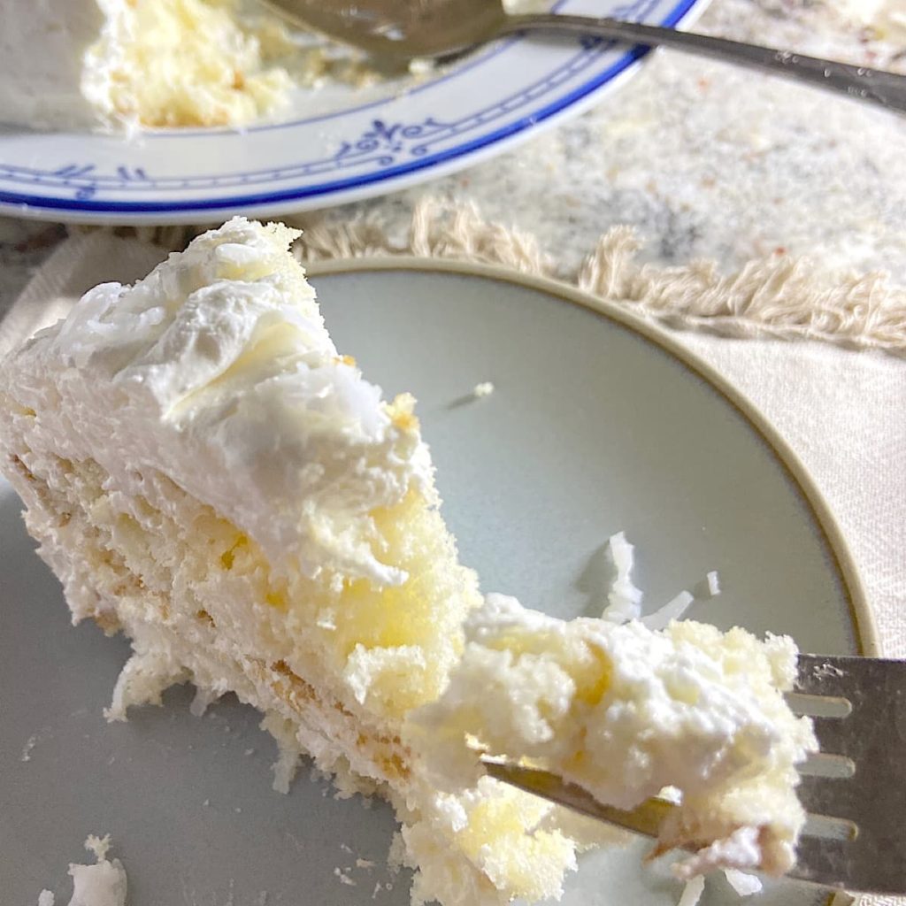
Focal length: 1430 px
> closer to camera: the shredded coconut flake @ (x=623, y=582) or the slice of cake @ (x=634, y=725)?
the slice of cake
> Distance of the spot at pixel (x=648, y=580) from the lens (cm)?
22.2 cm
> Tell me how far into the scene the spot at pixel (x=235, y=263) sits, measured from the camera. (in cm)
18.4 cm
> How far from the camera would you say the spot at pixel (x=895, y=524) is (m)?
0.233 m
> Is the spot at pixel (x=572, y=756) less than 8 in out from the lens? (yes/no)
yes
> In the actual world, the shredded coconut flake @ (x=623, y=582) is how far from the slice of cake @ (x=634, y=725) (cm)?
6.4 cm
